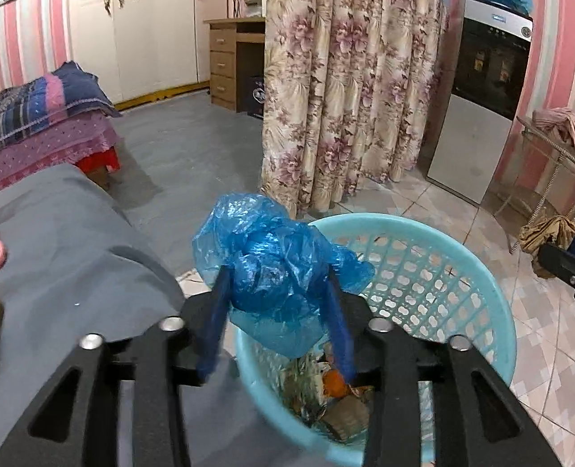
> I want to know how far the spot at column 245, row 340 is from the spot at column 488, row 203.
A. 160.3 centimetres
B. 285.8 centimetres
A
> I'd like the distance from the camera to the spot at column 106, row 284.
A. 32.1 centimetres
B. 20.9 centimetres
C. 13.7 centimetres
B
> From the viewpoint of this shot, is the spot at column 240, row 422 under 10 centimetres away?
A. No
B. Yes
A
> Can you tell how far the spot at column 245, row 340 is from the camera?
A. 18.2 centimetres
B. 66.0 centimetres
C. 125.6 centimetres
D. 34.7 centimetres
A
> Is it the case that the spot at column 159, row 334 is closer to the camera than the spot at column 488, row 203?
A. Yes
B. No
A
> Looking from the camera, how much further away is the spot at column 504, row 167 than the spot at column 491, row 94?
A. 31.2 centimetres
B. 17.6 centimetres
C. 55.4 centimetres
A
